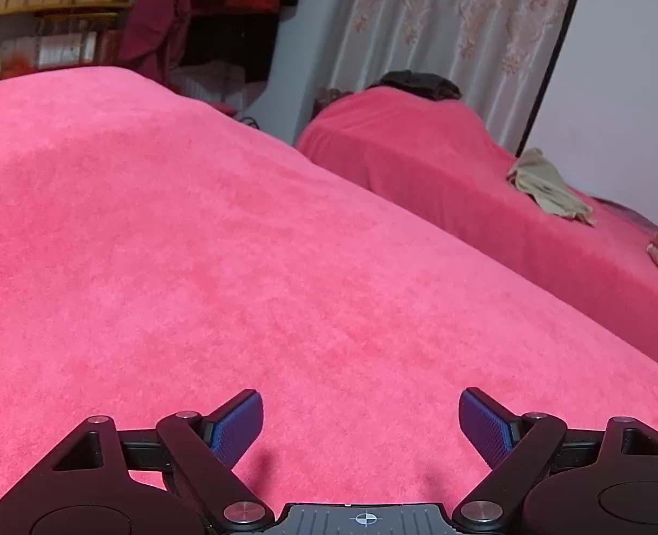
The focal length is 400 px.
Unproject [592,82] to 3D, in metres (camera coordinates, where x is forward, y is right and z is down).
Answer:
(1.165, 0.961, -0.723)

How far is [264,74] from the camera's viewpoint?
6.408 ft

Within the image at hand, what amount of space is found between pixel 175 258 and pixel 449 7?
5.565ft

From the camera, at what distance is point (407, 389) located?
0.25m

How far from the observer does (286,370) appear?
245mm

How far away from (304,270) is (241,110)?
6.770 ft

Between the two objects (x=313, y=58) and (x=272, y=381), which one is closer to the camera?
(x=272, y=381)

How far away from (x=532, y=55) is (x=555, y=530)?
1.70 metres

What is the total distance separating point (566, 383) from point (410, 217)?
264 millimetres

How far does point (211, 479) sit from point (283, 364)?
0.588 feet

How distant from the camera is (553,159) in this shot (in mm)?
1350

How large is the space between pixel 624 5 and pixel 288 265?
1.64 metres

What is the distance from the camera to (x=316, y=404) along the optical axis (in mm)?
229

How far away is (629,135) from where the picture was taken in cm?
114.0

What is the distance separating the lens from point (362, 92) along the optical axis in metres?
1.10

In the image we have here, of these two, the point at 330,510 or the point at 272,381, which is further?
the point at 272,381

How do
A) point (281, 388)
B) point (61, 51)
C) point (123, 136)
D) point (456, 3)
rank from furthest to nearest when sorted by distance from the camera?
point (456, 3)
point (61, 51)
point (123, 136)
point (281, 388)

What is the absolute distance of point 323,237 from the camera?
37.9 cm

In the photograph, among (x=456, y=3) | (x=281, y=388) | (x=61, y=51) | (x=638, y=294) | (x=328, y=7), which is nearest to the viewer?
(x=281, y=388)

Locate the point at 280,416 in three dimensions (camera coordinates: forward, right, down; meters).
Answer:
(0.216, -0.028, 0.083)

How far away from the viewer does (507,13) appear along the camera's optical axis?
1295 millimetres

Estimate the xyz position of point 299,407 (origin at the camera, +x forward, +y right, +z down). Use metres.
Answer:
(0.225, -0.018, 0.080)

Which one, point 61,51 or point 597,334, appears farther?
point 61,51
